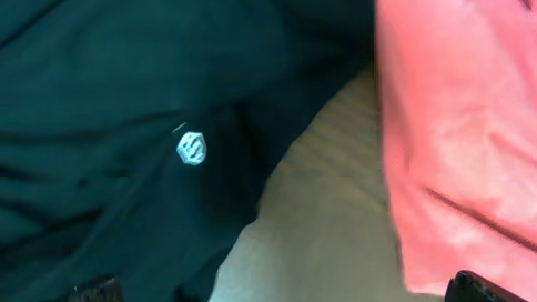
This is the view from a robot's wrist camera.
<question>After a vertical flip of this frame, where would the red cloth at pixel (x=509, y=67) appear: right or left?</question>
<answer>right</answer>
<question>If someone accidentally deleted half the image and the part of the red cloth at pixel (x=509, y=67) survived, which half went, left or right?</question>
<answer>left</answer>
